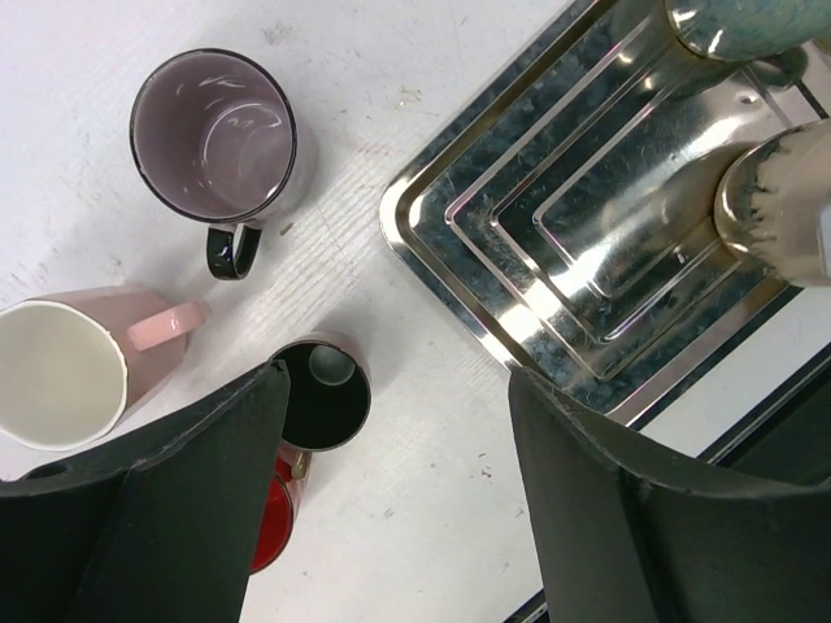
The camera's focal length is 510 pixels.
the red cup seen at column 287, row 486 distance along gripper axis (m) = 0.035
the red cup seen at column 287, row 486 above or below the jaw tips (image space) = below
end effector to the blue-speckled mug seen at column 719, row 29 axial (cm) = 24.5
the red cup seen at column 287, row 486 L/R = left
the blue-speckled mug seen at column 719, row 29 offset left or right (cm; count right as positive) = 18.5
